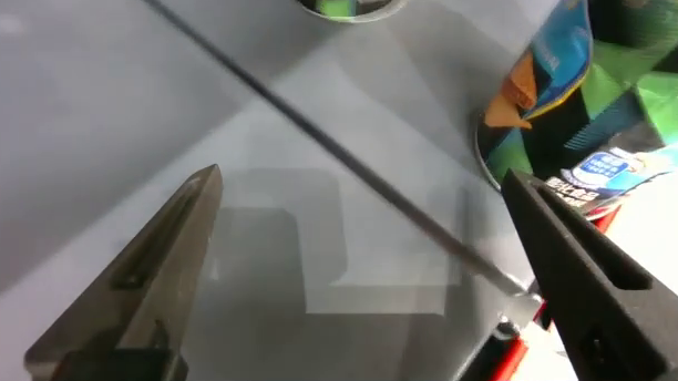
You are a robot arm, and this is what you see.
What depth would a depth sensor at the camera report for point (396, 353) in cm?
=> 12.1 cm, roughly.
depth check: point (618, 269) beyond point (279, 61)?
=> no
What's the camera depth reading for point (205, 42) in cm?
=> 18.3 cm from the camera.
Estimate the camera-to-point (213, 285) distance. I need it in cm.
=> That's 13.0 cm.
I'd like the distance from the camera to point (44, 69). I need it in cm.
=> The depth is 17.2 cm.
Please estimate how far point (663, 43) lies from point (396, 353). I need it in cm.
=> My estimate is 10.7 cm.
